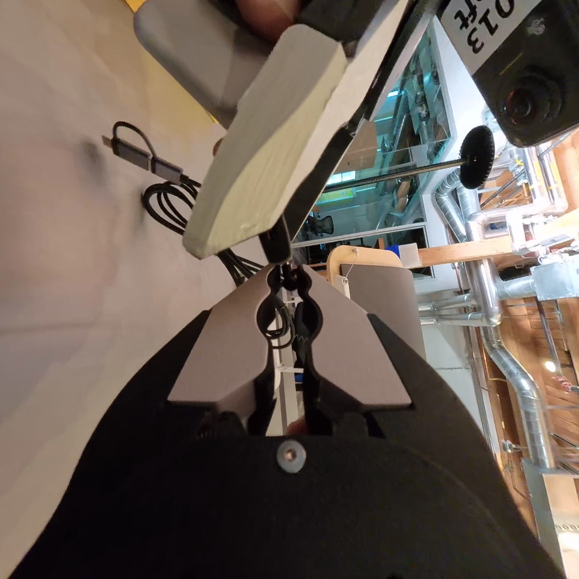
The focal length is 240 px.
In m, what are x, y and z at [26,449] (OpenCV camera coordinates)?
(-0.133, 0.081, 0.123)

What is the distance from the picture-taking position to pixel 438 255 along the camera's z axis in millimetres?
2705

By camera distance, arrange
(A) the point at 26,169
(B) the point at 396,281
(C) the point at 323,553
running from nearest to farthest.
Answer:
(C) the point at 323,553 → (A) the point at 26,169 → (B) the point at 396,281

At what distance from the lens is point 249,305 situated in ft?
0.321

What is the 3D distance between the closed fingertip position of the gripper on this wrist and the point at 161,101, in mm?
265

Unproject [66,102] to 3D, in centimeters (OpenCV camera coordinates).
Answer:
(-15.1, -12.7, 16.5)

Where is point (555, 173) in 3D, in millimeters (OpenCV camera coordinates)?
(2657, -1153, 2422)

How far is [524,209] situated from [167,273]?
3.288 metres

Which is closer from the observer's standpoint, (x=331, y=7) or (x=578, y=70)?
(x=331, y=7)

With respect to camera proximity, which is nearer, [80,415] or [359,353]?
[359,353]

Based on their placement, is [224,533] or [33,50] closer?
[224,533]

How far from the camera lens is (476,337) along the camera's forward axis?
155.43 inches

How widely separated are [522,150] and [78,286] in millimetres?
3701

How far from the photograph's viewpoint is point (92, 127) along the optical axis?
0.595 feet

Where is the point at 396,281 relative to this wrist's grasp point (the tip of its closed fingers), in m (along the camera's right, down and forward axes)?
(0.243, -0.003, 0.402)

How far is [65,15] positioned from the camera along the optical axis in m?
0.171

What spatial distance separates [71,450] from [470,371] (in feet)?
17.565

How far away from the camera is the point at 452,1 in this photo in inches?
4.24

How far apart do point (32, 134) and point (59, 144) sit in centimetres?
1.5

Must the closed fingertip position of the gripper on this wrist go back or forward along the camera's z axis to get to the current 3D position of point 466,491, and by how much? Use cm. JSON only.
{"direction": "back", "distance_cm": 10.5}

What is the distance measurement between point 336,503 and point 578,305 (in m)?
3.727

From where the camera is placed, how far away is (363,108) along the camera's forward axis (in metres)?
0.121

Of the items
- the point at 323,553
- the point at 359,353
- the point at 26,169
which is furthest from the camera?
the point at 26,169

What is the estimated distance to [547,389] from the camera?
3341 millimetres

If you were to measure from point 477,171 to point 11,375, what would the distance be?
7.618 ft

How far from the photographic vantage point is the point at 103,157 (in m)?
0.188

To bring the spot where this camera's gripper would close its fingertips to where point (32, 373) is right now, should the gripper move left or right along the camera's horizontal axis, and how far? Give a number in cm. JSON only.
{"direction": "left", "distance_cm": 13.7}
